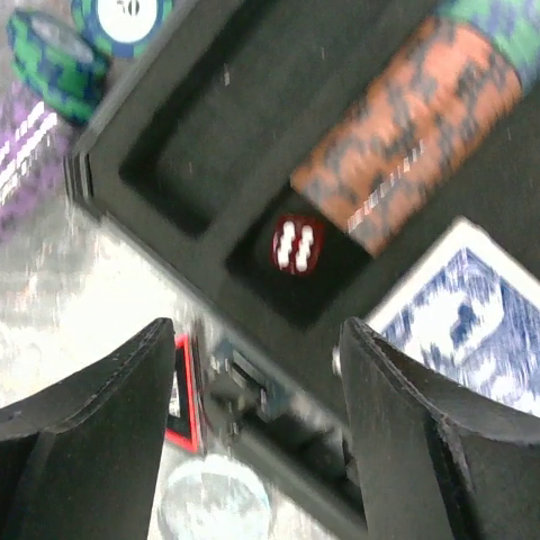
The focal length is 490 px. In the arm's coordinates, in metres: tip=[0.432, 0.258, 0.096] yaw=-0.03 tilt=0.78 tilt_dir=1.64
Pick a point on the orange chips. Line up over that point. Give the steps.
Orange chips: at (407, 125)
Where the gripper would land: (264, 309)
Offset right in the picture ≈ 0.045 m
Offset up in the picture ≈ 0.060 m
Picture right, in the arm's axes = (cos(yaw), sin(yaw)) = (cos(-0.03), sin(-0.03)) = (1.000, -0.030)
Picture up, in the arm's axes = (-sin(yaw), cos(yaw)) = (0.030, 1.000)
Move = offset right × picture right + offset up × picture up = 0.045 × (1.000, -0.030) + 0.060 × (0.030, 1.000) = (0.047, 0.059) m
Goal = tip + move = (0.432, 0.258) + (0.047, 0.059) = (0.479, 0.317) m
Distance to move = √(0.047² + 0.059²) = 0.075 m
Lined up to begin with (within 0.02 m)? 0.075 ≥ 0.02, so no
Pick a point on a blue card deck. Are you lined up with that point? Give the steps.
Blue card deck: at (507, 339)
Where the gripper would land: (264, 309)
Offset right in the picture ≈ 0.082 m
Offset up in the picture ≈ -0.008 m
Picture right, in the arm's axes = (cos(yaw), sin(yaw)) = (cos(-0.03), sin(-0.03)) = (1.000, -0.030)
Picture up, in the arm's axes = (-sin(yaw), cos(yaw)) = (0.030, 1.000)
Move = offset right × picture right + offset up × picture up = 0.082 × (1.000, -0.030) + (-0.008) × (0.030, 1.000) = (0.082, -0.010) m
Goal = tip + move = (0.432, 0.258) + (0.082, -0.010) = (0.514, 0.248) m
Distance to move = √(0.082² + (-0.010)²) = 0.083 m
Lined up (within 0.02 m)? 0.083 ≥ 0.02, so no
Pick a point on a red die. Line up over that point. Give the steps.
Red die: at (296, 243)
Where the gripper would land: (264, 309)
Offset right in the picture ≈ 0.011 m
Offset up in the picture ≈ 0.023 m
Picture right, in the arm's axes = (cos(yaw), sin(yaw)) = (cos(-0.03), sin(-0.03)) = (1.000, -0.030)
Picture up, in the arm's axes = (-sin(yaw), cos(yaw)) = (0.030, 1.000)
Move = offset right × picture right + offset up × picture up = 0.011 × (1.000, -0.030) + 0.023 × (0.030, 1.000) = (0.012, 0.023) m
Goal = tip + move = (0.432, 0.258) + (0.012, 0.023) = (0.444, 0.281) m
Distance to move = √(0.012² + 0.023²) = 0.026 m
Lined up to begin with (within 0.02 m)? 0.026 ≥ 0.02, so no
